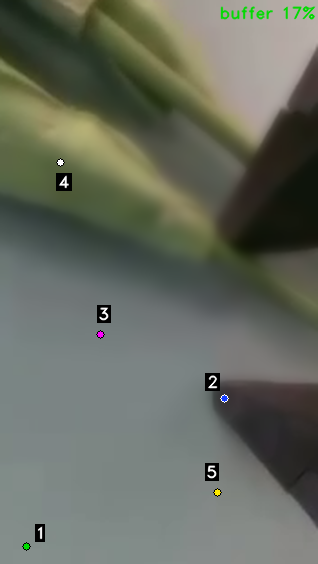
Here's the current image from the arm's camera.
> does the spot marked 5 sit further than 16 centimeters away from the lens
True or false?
false
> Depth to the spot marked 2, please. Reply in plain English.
The spot marked 2 sits 9.4 centimeters from the camera.
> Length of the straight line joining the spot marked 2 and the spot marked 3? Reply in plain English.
Measured point to point, the spot marked 2 and the spot marked 3 are 2.3 centimeters apart.
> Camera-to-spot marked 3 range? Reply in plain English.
The z-distance from the camera to the spot marked 3 is 8.7 centimeters.
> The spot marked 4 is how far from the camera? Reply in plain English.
The spot marked 4 appears at a camera distance of 8.0 centimeters.
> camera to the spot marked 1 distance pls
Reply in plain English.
The distance between the lens and the spot marked 1 is 7.6 centimeters.
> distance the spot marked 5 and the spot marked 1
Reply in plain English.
Measured in 3D, the distance from the spot marked 5 to the spot marked 1 is 3.3 centimeters.
